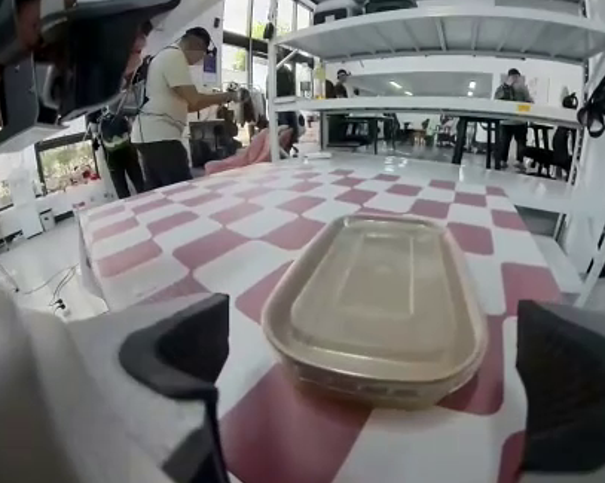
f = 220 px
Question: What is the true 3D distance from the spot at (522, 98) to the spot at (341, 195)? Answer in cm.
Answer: 376.4 centimeters

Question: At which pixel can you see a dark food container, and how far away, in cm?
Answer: I can't answer that: there isn't a dark food container in the photo.

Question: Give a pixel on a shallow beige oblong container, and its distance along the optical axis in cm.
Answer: (375, 306), 16.5 centimeters

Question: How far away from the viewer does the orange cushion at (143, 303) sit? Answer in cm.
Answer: I can't tell, because I don't see any orange cushion.

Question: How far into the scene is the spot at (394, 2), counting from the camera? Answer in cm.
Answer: 74.0 centimeters

